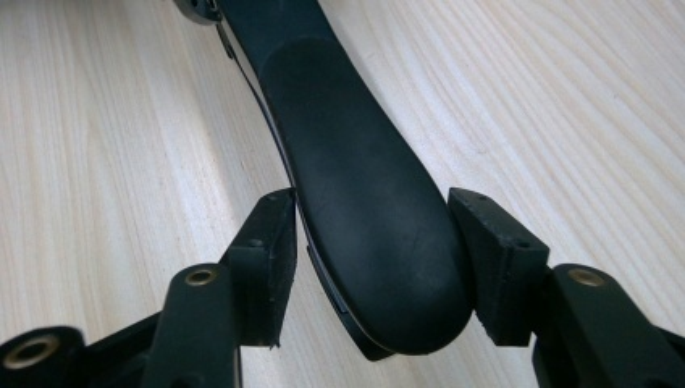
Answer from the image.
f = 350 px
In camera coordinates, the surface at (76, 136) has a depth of 0.211 meters.
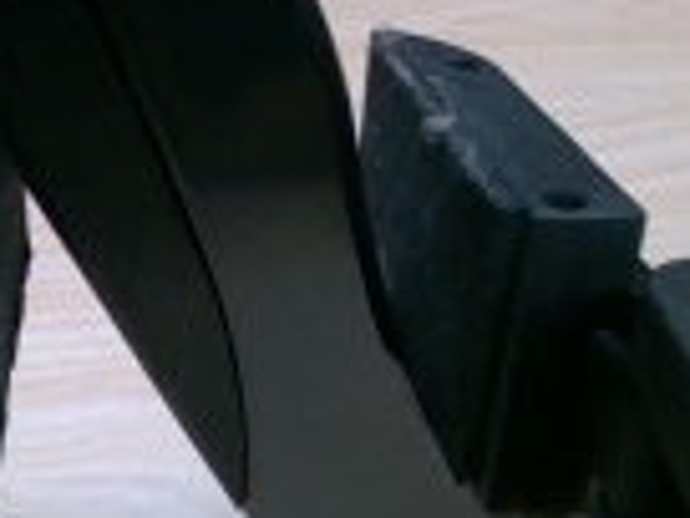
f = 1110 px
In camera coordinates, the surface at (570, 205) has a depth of 0.086 meters.
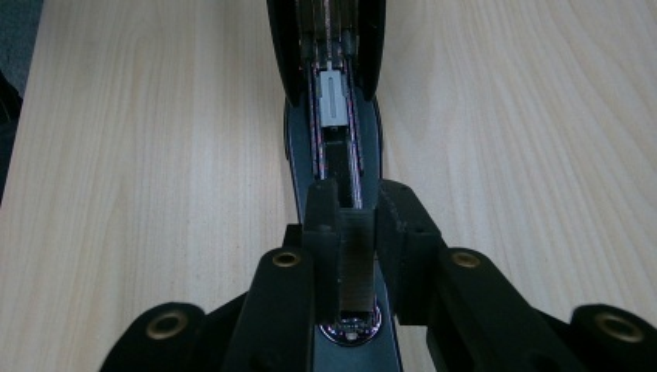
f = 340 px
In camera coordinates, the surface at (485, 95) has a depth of 0.202 meters.
